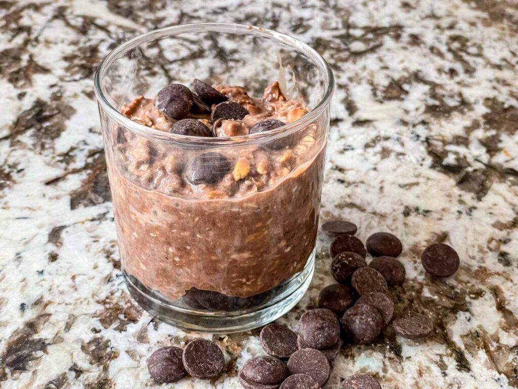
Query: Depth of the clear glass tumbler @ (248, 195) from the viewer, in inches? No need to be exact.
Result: 12 inches
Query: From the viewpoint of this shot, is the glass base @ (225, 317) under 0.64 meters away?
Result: yep
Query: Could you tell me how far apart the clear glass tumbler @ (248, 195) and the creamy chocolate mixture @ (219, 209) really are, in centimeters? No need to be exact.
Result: 1 centimeter
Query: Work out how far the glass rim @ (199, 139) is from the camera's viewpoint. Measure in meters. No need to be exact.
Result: 0.30 meters
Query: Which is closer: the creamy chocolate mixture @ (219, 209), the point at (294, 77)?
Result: the creamy chocolate mixture @ (219, 209)
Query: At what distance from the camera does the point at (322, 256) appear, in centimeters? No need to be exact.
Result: 39 centimeters
